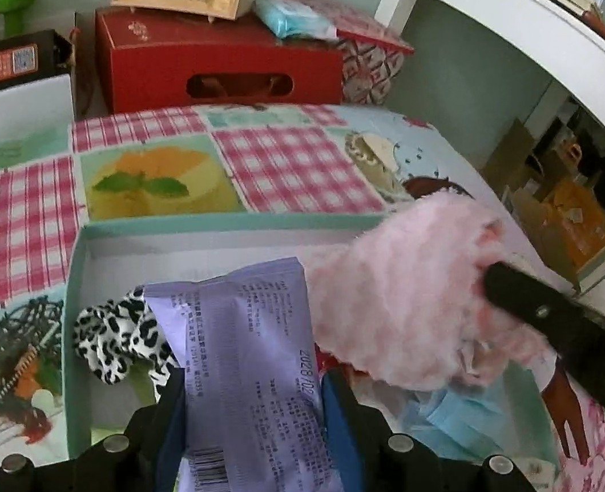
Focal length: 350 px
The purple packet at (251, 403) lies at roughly 100 mm from the camera.
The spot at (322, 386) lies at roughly 109 mm from the camera.
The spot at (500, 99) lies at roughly 1161 mm from the camera.
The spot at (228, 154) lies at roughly 289 mm from the camera.
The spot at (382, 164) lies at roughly 361 mm from the camera.
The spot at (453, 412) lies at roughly 170 mm from the camera.
